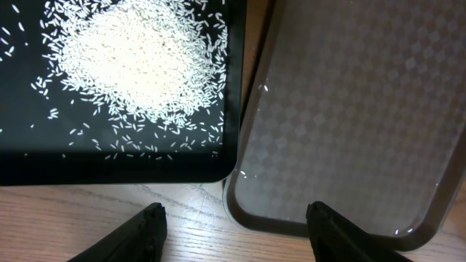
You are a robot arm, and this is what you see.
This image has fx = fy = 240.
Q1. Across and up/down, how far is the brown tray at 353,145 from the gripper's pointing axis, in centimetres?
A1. 14.1cm to the right, then 6.6cm down.

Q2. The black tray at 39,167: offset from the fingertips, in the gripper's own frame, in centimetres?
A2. 18.6cm to the left, then 5.7cm down, then 11.4cm forward.

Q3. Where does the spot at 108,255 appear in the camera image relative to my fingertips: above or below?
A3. Below.

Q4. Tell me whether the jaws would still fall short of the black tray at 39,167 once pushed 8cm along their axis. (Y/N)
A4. Y.

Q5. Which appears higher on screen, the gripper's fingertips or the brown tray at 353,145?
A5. The brown tray at 353,145.

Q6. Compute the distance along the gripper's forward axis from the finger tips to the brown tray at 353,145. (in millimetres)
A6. 174mm.

